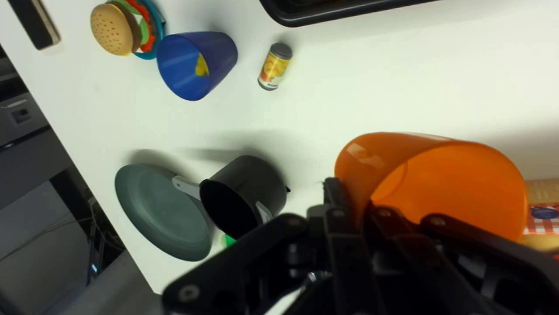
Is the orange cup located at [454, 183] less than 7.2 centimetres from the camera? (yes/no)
No
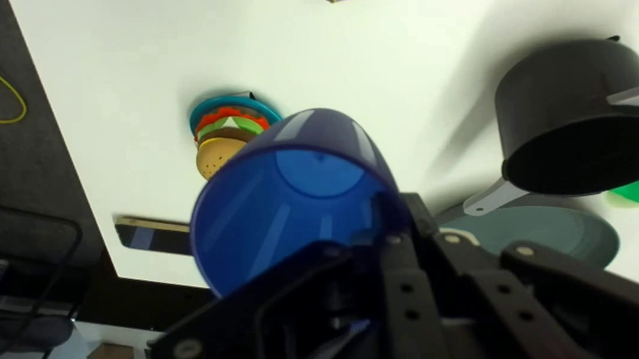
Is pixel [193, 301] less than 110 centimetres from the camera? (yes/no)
No
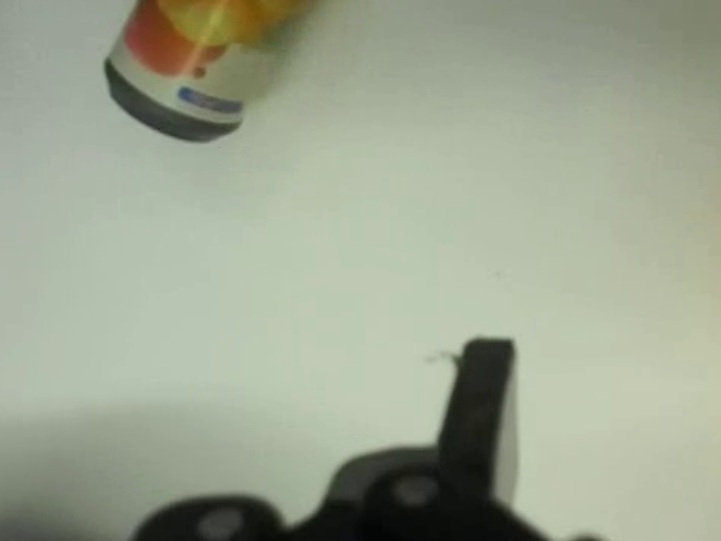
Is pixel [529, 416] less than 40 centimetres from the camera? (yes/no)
Yes
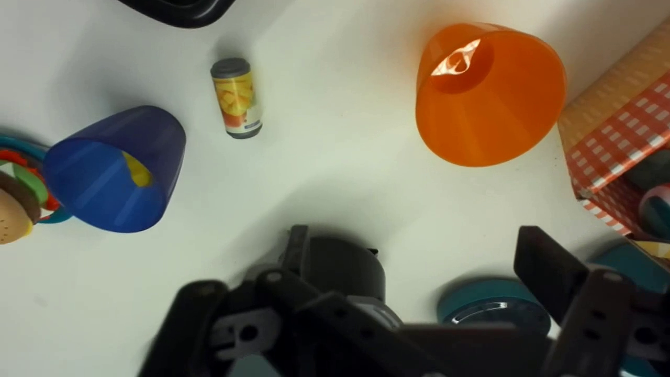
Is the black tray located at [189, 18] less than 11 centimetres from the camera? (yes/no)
No
